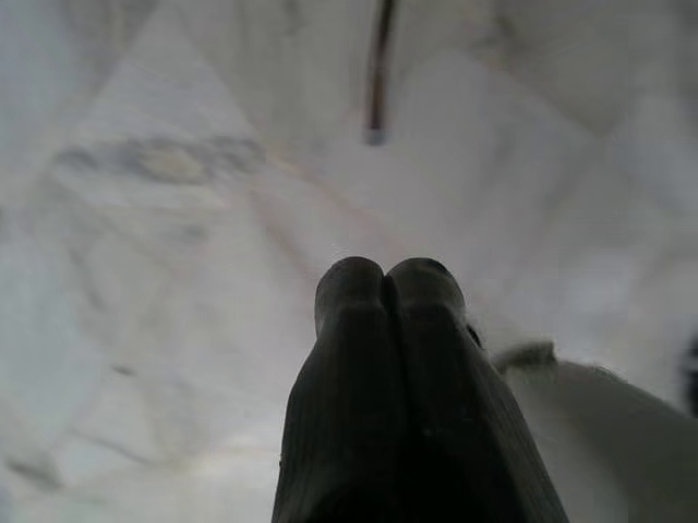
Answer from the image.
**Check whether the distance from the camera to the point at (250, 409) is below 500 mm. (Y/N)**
N

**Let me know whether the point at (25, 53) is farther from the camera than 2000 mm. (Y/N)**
N

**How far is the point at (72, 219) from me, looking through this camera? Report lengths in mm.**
Approx. 759 mm

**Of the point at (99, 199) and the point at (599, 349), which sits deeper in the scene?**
The point at (99, 199)

